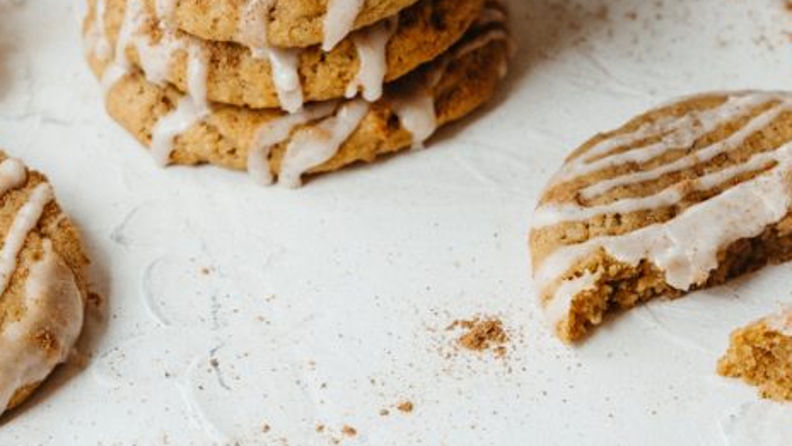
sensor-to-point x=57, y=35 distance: 508 mm
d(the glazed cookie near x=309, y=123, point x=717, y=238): 70 mm
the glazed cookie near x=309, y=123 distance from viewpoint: 479 mm
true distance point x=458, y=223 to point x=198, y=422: 57 mm
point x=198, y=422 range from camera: 453 mm
